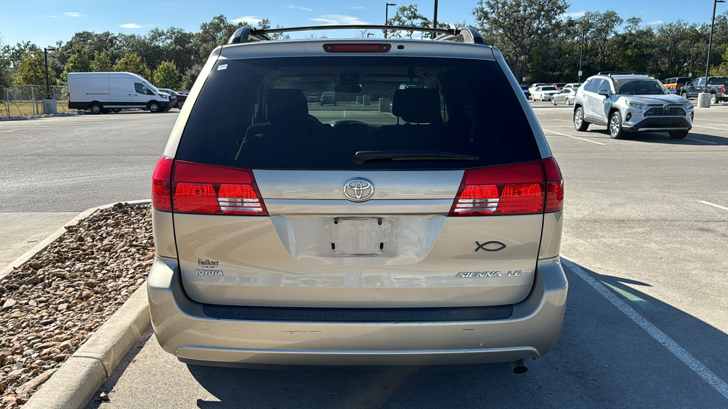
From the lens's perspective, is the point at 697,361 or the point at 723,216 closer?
the point at 697,361

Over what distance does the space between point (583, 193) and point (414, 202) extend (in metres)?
7.72

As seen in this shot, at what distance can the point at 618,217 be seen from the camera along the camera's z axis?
794 centimetres

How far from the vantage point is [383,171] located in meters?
2.61

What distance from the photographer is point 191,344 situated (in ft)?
8.99

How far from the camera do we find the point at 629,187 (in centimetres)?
1014

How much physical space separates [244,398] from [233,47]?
1.84m

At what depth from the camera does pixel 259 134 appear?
2773 millimetres

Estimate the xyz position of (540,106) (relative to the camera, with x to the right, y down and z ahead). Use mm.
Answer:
(13286, -7340, 46540)

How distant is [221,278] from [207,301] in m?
0.14

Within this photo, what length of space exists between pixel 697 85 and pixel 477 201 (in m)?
53.3

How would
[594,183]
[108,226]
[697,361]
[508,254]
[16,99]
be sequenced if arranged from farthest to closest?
[16,99] > [594,183] > [108,226] > [697,361] > [508,254]

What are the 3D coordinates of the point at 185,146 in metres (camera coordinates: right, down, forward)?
(-0.80, -0.26, 2.75)

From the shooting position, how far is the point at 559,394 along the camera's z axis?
11.0 feet

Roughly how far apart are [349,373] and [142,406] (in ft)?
3.78

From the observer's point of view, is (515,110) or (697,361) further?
(697,361)

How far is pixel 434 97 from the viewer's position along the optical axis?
10.7ft

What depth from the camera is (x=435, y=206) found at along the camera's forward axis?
8.63 feet

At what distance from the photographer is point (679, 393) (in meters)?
3.37

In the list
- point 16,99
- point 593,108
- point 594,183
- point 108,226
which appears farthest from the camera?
point 16,99

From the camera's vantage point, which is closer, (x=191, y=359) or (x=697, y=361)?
(x=191, y=359)

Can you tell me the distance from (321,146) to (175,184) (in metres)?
0.67

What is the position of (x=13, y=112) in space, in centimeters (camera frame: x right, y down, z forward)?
(-2268, -596, 3980)
